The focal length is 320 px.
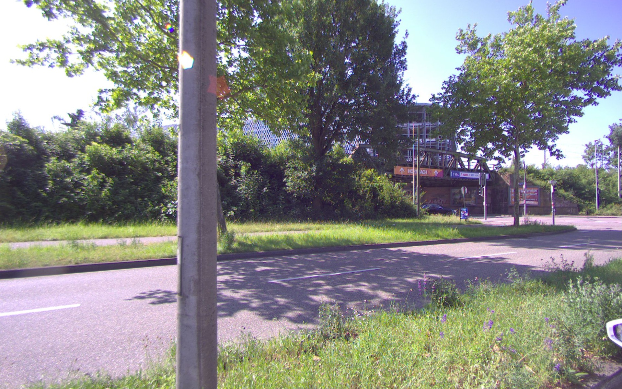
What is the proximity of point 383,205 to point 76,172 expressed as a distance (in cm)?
2194

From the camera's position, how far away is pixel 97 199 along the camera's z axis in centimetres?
1801

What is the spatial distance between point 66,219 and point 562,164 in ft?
232

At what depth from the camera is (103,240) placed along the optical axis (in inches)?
481

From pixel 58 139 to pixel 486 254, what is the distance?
2535 centimetres

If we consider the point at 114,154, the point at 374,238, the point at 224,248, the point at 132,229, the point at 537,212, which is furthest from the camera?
the point at 537,212

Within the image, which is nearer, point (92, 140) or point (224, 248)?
point (224, 248)

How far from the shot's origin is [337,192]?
91.8 feet

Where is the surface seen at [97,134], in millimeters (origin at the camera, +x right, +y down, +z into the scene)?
(-15624, -4374, 23153)

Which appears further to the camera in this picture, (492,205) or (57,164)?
(492,205)

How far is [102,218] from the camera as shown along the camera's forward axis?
17890 millimetres

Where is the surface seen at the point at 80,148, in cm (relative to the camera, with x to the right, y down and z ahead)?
(-1568, -314, 2146)

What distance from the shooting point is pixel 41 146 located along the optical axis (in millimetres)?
20554

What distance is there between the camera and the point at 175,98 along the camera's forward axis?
175 centimetres

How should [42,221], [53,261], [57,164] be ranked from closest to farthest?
[53,261] < [42,221] < [57,164]

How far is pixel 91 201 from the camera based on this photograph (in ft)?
58.9

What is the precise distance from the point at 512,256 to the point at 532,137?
1710 centimetres

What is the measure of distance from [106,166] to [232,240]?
48.6 ft

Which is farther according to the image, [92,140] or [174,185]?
[92,140]

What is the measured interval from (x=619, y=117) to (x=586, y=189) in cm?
3216

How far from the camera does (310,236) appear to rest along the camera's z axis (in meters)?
12.1

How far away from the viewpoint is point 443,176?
45.4 metres

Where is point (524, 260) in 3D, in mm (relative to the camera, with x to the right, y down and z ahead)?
(5652, 1626, 8535)
